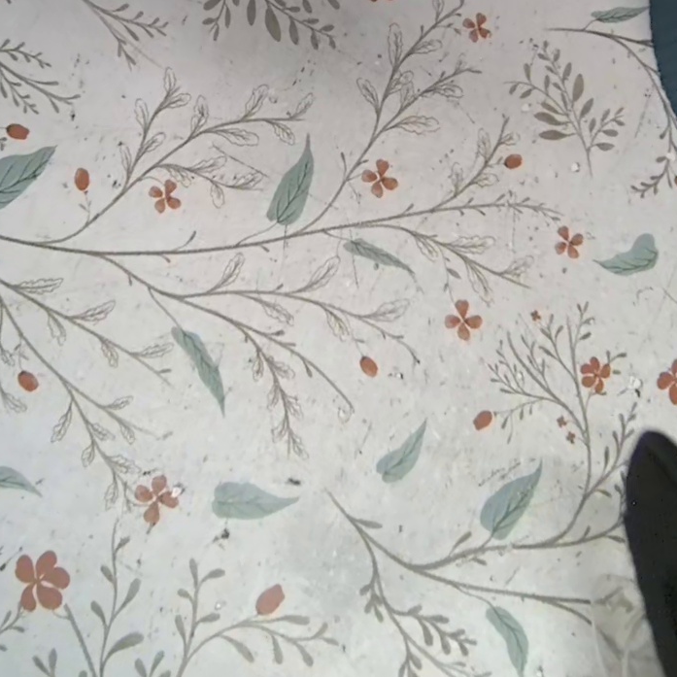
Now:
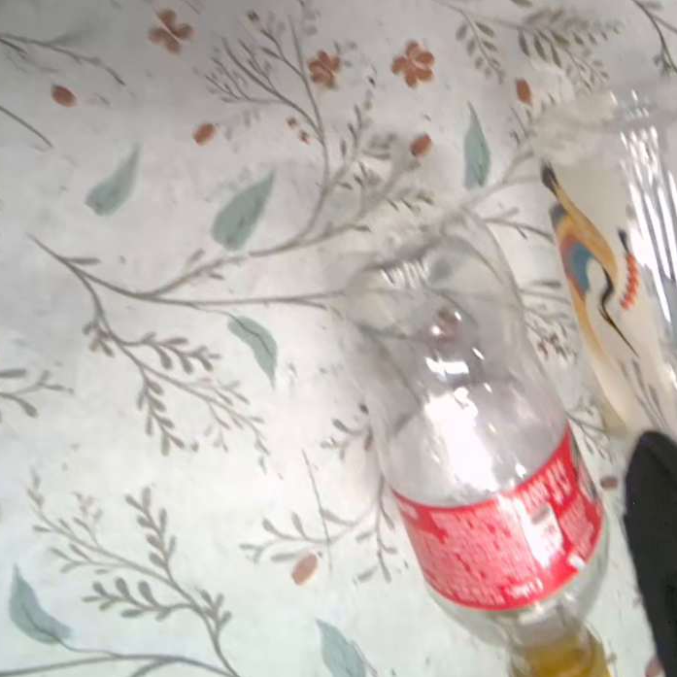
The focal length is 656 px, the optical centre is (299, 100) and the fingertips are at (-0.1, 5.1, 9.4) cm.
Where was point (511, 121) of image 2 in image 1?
out of view
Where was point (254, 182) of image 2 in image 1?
[523, 474]
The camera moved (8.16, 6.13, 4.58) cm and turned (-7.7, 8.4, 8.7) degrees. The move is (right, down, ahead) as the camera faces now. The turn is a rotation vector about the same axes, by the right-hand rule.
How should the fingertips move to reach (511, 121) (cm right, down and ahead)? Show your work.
In image 1: out of view, so can't triangulate
Estimated depth ≈ 26.3 cm
Right of the camera = (x - centre x) * depth / focal length = (511 - 299) * 26.3 / 656 = 8.5 cm
Down from the camera = (y - centre y) * depth / focal length = (121 - 100) * 26.3 / 656 = 0.8 cm
Offset = (right, down, depth) - fingertips = (8.5, 0.8, 26.3) - (-0.1, 5.1, 9.4) = (8.6, -4.3, 16.9) cm
Would the fingertips close on that exact spot? no
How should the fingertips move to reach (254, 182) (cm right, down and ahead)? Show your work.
In image 1: (523, 474)
Lens distortion: small
Without the rotation = (523, 474) rotated by (7.7, -8.4, -8.7) degrees = (452, 326)
Shift in x = 452 - 254 = 198 px
Pixels from centre = 452 - 299 = 153 px
Depth = (focal length * move right - pixels from centre * move ahead) / shift = (656 * 8.16 - 153 * 4.58) / 198 = (5352.96 - 700.74) / 198 = 4652.22 / 198 = 23.5 cm
Right of the camera ≈ -1.6 cm
Down from the camera ≈ 2.7 cm
Offset = (right, down, depth) - fingertips = (-1.6, 2.7, 23.5) - (-0.1, 5.1, 9.4) = (-1.5, -2.4, 14.1) cm
Would the fingertips close on that exact spot? no
